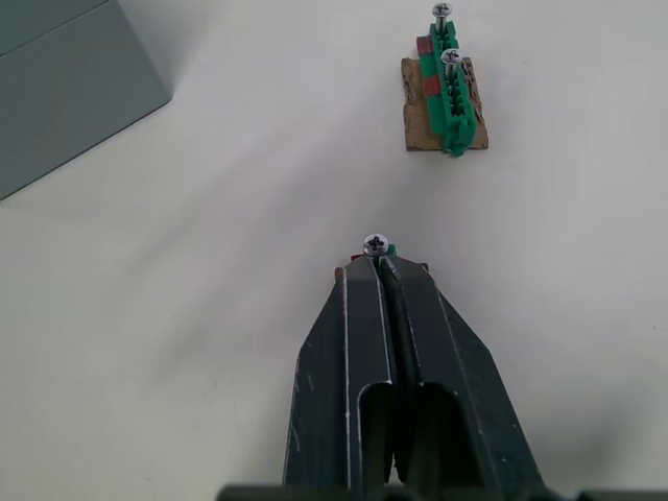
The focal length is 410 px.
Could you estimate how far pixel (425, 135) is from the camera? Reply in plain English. Pixel (425, 135) is at a depth of 140 millimeters.
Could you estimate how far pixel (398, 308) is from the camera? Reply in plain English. Pixel (398, 308) is at a depth of 74 millimeters.
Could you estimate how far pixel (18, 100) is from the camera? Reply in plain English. Pixel (18, 100) is at a depth of 125 millimeters.
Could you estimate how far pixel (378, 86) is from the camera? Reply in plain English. Pixel (378, 86) is at a depth of 151 millimeters.
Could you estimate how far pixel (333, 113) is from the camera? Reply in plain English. Pixel (333, 113) is at a depth of 148 millimeters.
